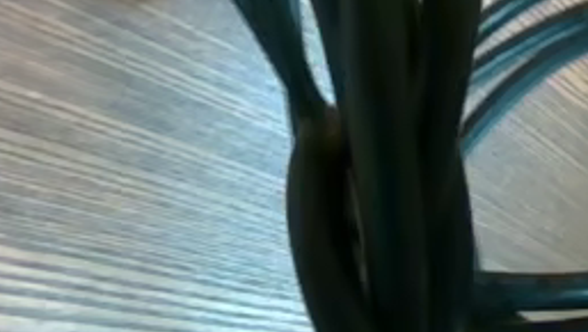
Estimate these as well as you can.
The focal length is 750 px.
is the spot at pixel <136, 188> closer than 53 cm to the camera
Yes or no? Yes.
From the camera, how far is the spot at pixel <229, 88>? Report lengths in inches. Close to 9.3 in.
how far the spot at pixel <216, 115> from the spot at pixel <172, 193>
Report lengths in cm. I get 2.9 cm.
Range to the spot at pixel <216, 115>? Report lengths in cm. Its depth is about 23.8 cm.
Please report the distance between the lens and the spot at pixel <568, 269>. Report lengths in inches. 15.6 in or so.
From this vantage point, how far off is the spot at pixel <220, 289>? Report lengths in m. The spot at pixel <220, 289> sits about 0.275 m away.
